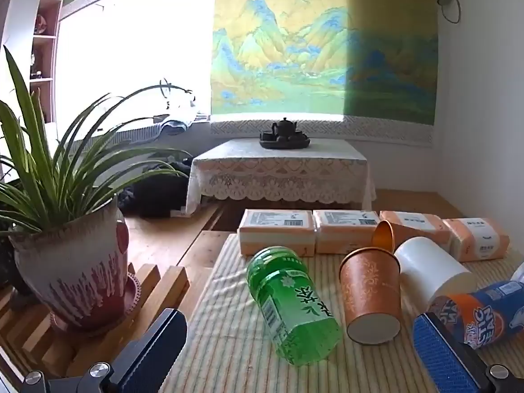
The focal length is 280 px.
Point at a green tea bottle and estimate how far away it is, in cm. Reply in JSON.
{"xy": [294, 305], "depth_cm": 23.0}
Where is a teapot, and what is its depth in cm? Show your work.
Location: (284, 130)
Endpoints: (259, 135), (303, 133)
Apparent span = √((303 − 259)² + (135 − 133)²) = 44 px
Actual span ≈ 21.5 cm
Distance from the camera = focal length × actual span / apparent span = 280 × 21.5 / 44 = 136.8 cm
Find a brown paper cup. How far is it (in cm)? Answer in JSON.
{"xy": [371, 296], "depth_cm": 24.7}
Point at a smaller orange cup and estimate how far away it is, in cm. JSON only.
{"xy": [384, 235], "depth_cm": 38.6}
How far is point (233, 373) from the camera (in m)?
0.22
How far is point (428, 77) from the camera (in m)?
1.47
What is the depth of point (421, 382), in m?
0.21
